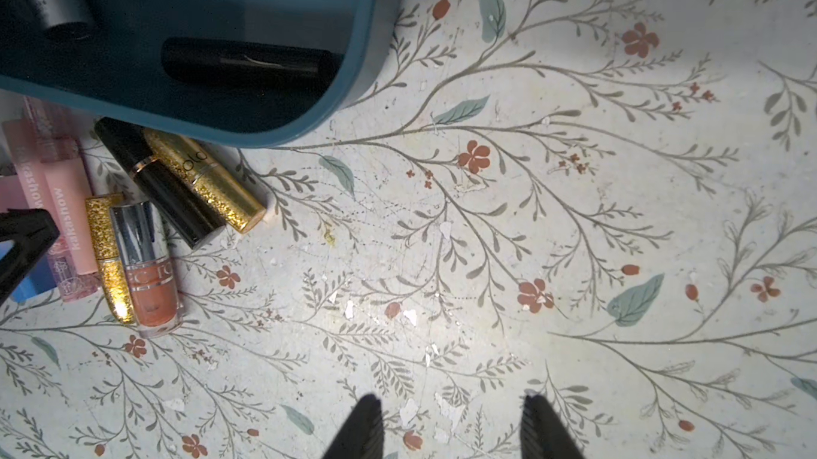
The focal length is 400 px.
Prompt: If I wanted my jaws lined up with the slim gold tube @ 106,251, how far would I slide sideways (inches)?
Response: Left: 7.9 inches.

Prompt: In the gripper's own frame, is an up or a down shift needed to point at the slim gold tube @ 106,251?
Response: Down.

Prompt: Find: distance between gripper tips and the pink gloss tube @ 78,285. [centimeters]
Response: 27.2 centimeters.

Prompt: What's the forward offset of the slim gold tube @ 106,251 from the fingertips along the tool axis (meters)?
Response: 0.127 meters.

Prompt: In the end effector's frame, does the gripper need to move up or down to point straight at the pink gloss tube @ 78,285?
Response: Down.

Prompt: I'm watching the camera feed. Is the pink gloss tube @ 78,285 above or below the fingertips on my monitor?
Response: Above.

